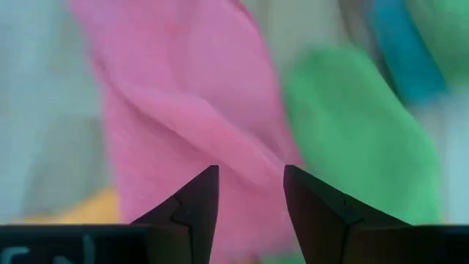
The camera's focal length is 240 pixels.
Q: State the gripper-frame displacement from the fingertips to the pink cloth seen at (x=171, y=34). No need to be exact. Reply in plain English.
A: Should be 7 centimetres left, 6 centimetres up and 15 centimetres forward.
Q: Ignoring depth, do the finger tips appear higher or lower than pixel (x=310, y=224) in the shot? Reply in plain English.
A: In the shot, the finger tips appear higher than pixel (x=310, y=224).
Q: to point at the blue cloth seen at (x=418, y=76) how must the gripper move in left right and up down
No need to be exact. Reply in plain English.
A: Approximately 13 centimetres right and 3 centimetres up.
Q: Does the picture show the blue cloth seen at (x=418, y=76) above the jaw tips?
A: Yes.
